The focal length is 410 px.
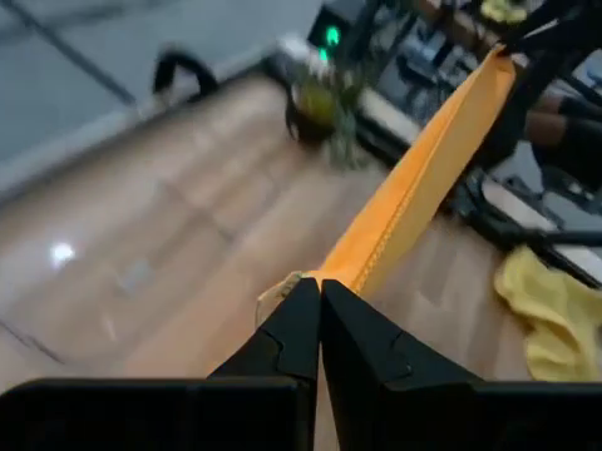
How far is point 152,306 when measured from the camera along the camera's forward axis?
0.393 meters

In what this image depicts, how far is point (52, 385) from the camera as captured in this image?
0.034 m

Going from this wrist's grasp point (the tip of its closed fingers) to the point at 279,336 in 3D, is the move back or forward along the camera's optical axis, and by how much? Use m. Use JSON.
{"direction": "back", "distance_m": 0.038}

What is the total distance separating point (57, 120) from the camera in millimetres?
1526

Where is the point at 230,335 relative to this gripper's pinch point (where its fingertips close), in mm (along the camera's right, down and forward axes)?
(-79, 91, 298)

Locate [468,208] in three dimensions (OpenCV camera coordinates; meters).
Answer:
(0.275, -0.028, 0.675)

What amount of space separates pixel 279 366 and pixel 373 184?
608mm

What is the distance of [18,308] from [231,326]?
191mm

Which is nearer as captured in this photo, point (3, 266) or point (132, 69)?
point (3, 266)

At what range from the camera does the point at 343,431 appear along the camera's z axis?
0.080 meters

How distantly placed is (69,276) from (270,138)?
1.133 ft

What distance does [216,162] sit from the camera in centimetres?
54.1

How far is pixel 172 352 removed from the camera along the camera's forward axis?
1.229ft

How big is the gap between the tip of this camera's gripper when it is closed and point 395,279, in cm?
45.6

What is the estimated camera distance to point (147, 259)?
1.376 ft

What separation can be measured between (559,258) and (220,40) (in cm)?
218.0

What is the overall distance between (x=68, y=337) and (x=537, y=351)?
0.575 m

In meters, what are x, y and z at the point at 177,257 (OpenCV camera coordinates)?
(-0.134, 0.035, 0.435)

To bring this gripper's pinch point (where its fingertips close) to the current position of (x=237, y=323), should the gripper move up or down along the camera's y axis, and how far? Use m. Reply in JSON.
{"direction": "down", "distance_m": 0.082}

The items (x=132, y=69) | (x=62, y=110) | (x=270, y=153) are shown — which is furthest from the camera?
(x=132, y=69)

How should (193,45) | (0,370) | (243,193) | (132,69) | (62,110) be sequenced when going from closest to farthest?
(0,370) → (243,193) → (62,110) → (132,69) → (193,45)

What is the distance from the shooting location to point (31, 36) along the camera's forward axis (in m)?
1.749

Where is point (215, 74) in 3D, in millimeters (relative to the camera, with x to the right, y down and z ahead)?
(-129, -227, 607)

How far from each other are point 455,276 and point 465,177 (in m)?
0.172

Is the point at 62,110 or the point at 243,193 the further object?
the point at 62,110

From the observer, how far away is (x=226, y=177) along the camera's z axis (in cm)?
53.3
